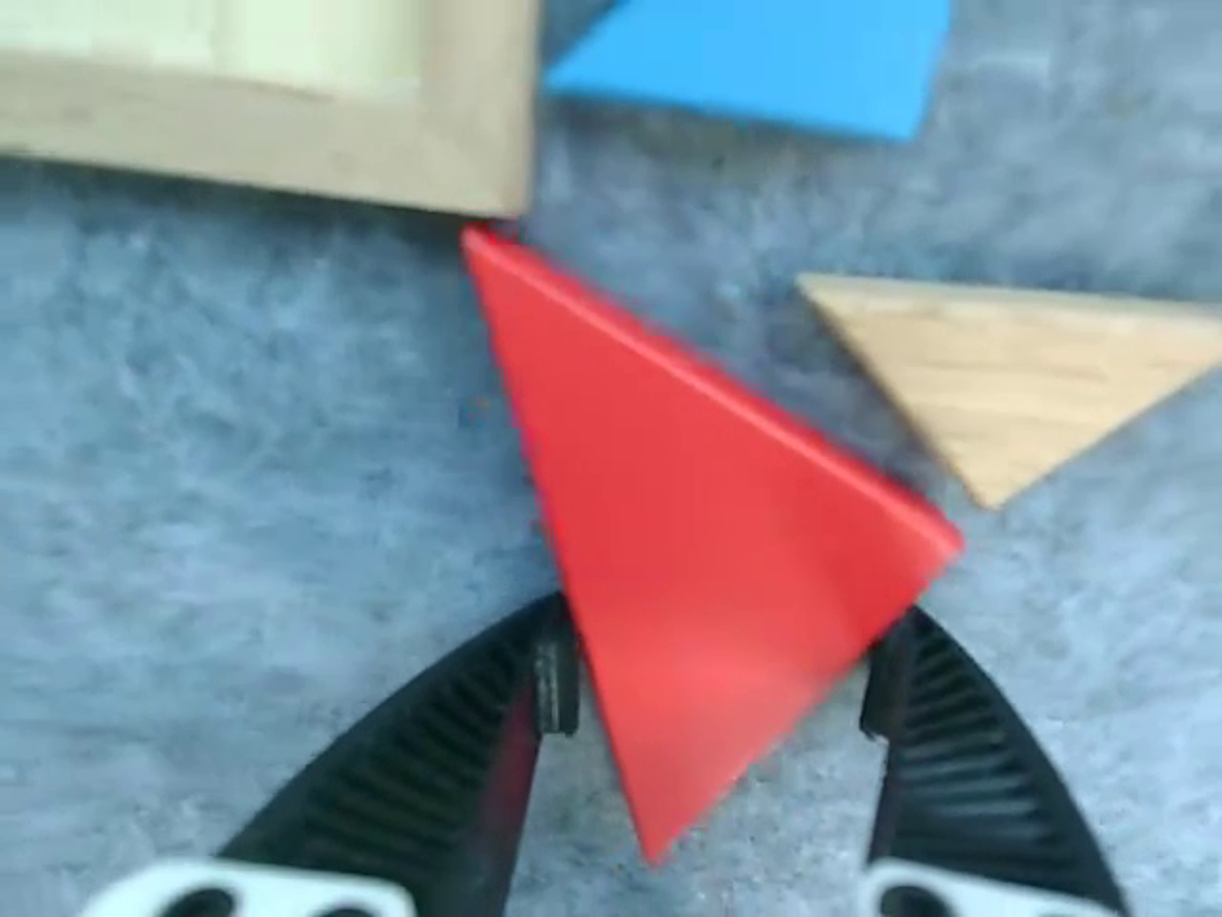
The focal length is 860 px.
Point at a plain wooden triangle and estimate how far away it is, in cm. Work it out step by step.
Position in the image: (1022, 373)
Opposite edges: (994, 507), (1010, 288)
Span in pixels = √((1010 - 994)² + (507 - 288)²) = 220 px
Real span ≈ 2.4 cm
Distance from the camera = focal length × real span / span in pixels = 860 × 2.4 / 220 = 9.4 cm
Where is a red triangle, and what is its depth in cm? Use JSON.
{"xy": [697, 554], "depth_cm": 9.8}
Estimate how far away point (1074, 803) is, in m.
0.08
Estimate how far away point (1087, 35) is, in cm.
8.1
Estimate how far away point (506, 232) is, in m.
0.09
